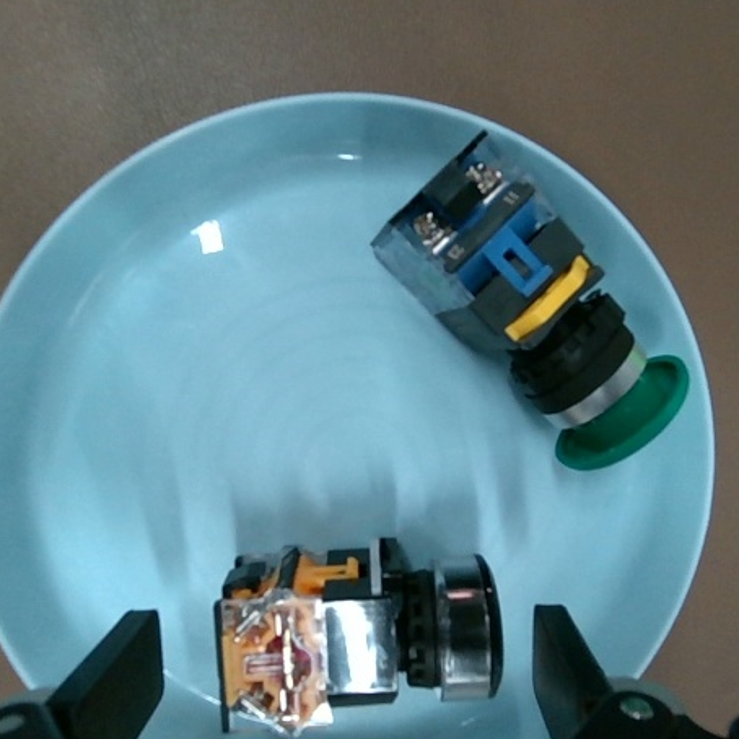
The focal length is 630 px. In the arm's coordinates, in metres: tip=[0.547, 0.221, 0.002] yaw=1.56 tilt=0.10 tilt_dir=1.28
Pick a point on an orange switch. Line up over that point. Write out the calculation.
Orange switch: at (354, 638)
Spot straight below the gripper: (351, 621)
Error right in the image ≈ 0.000 m
Error up in the image ≈ 0.004 m
Image right, in the arm's axes = (cos(yaw), sin(yaw)) = (cos(1.56), sin(1.56)) = (0.011, 1.000)
Image up, in the arm's axes = (-sin(yaw), cos(yaw)) = (-1.000, 0.011)
Move = error right · image right + error up · image up = 0.000 · (0.011, 1.000) + 0.004 · (-1.000, 0.011) = (-0.004, 0.000) m
Goal = tip + move = (0.547, 0.221) + (-0.004, 0.000) = (0.543, 0.221) m
Distance to move = √((-0.004)² + 0.000²) = 0.004 m
Lined up before moving (within 0.02 m)? 0.004 < 0.02, so yes
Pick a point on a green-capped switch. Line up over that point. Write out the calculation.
Green-capped switch: at (516, 319)
Spot straight below the gripper: (351, 621)
Error right in the image ≈ 0.038 m
Error up in the image ≈ 0.077 m
Image right, in the arm's axes = (cos(yaw), sin(yaw)) = (cos(1.56), sin(1.56)) = (0.011, 1.000)
Image up, in the arm's axes = (-sin(yaw), cos(yaw)) = (-1.000, 0.011)
Move = error right · image right + error up · image up = 0.038 · (0.011, 1.000) + 0.077 · (-1.000, 0.011) = (-0.077, 0.039) m
Goal = tip + move = (0.547, 0.221) + (-0.077, 0.039) = (0.470, 0.260) m
Distance to move = √((-0.077)² + 0.039²) = 0.086 m
Lined up before moving (within 0.02 m)? 0.086 ≥ 0.02, so no
